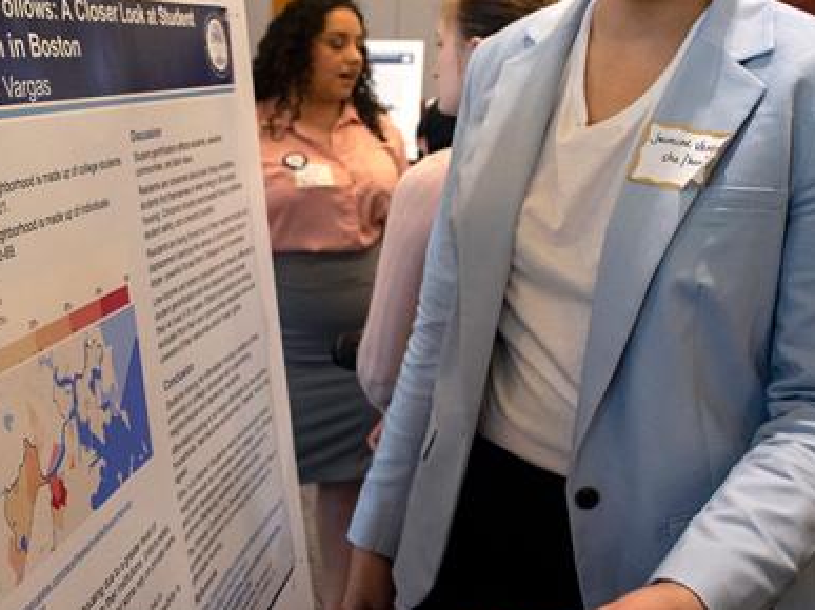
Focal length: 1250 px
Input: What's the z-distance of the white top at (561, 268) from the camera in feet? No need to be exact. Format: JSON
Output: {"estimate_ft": 4}
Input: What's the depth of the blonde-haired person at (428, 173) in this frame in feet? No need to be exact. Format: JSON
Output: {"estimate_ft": 5}
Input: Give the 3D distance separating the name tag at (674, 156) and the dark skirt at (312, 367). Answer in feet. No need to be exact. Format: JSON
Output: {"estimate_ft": 4}
